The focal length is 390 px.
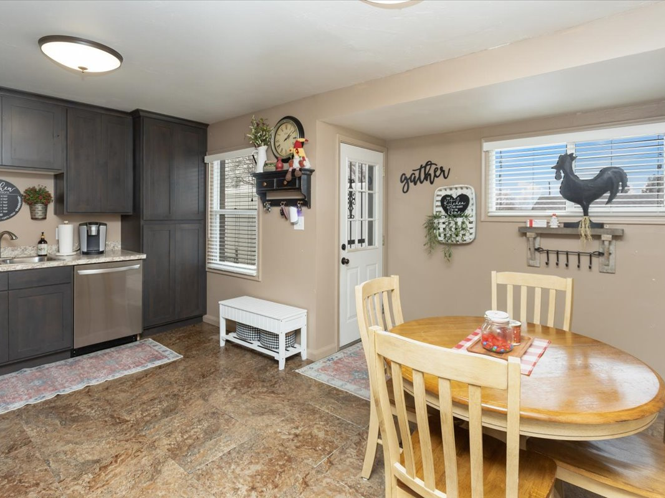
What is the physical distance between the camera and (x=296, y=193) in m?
3.75

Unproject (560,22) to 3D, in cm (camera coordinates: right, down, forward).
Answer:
(132, -131, 225)

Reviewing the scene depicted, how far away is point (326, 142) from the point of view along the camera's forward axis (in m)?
3.69

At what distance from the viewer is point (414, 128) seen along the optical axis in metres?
3.82

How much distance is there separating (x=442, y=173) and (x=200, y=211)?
2.89m

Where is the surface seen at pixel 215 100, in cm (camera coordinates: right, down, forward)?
(-114, -145, 378)

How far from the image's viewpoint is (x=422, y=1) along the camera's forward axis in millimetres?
2072

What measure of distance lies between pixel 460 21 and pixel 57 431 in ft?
11.7

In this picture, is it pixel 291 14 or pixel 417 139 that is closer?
pixel 291 14

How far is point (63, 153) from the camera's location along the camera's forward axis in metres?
3.81

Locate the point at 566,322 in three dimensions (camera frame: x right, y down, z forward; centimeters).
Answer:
(136, 43, 227)

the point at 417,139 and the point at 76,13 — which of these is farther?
the point at 417,139

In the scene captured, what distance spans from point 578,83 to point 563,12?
559 millimetres

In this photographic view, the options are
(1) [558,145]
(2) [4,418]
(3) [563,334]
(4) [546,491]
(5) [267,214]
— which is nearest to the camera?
(4) [546,491]

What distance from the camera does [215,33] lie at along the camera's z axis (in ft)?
8.02

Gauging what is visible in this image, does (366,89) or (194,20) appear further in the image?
(366,89)

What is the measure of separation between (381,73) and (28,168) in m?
3.31

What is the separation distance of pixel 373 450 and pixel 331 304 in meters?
1.92

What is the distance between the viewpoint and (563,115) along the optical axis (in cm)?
329

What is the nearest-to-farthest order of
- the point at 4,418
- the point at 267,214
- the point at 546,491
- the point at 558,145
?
the point at 546,491 < the point at 4,418 < the point at 558,145 < the point at 267,214

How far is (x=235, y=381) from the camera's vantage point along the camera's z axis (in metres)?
3.24

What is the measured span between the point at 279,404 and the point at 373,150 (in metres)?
2.75

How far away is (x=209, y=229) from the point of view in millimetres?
4856
